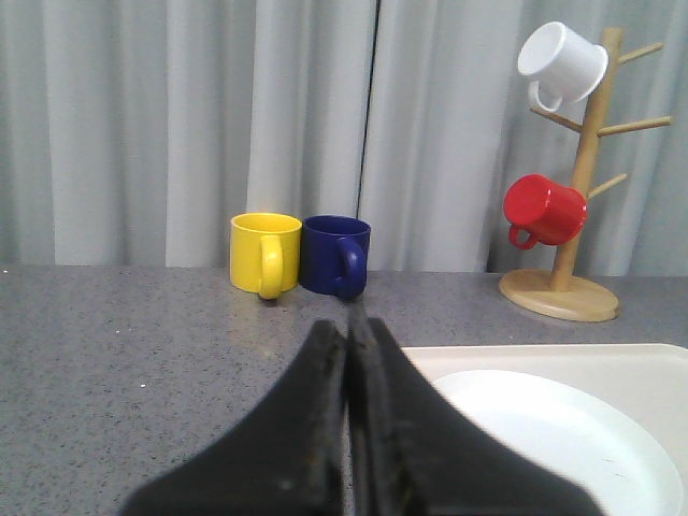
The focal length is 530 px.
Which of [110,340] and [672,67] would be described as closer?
[110,340]

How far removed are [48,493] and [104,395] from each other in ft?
0.348

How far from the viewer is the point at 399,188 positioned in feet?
2.385

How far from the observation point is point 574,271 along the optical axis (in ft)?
2.710

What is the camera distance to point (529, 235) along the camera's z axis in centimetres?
67.4

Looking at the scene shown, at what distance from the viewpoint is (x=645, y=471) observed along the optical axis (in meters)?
0.377

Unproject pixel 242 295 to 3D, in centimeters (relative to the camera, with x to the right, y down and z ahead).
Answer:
(-12.4, 7.4, 63.7)

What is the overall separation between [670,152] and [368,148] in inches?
18.32

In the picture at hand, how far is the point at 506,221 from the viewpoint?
2.551 ft

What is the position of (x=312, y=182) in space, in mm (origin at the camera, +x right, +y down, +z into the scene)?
(-45, -71, 721)

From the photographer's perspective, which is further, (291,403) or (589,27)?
(589,27)

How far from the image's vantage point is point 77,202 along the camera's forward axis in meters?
0.670

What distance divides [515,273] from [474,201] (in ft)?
0.396

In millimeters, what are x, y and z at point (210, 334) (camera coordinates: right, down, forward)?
(-137, 102, 536)

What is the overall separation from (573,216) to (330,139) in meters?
0.311

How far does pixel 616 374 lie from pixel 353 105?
1.396ft

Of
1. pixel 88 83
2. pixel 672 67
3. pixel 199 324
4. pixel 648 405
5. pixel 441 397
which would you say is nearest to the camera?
pixel 441 397

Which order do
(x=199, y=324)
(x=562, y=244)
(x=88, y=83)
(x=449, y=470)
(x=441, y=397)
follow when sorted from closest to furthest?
(x=449, y=470) → (x=441, y=397) → (x=199, y=324) → (x=88, y=83) → (x=562, y=244)

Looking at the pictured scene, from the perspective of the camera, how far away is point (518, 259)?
31.30 inches

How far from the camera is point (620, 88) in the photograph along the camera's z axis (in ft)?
2.444

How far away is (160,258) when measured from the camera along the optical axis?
28.66 inches

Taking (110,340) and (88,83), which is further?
(88,83)

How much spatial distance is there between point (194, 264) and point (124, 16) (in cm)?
31.9
